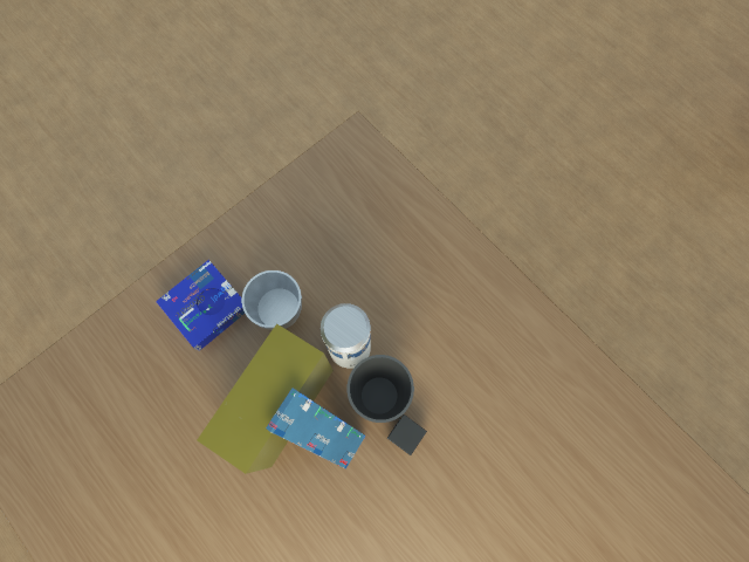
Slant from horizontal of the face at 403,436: 0 deg
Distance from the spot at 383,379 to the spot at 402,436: 3.1 inches
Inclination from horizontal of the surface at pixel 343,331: 0 deg
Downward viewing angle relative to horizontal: 73 deg
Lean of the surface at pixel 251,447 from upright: 90 deg
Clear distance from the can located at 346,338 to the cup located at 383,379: 0.3 inches
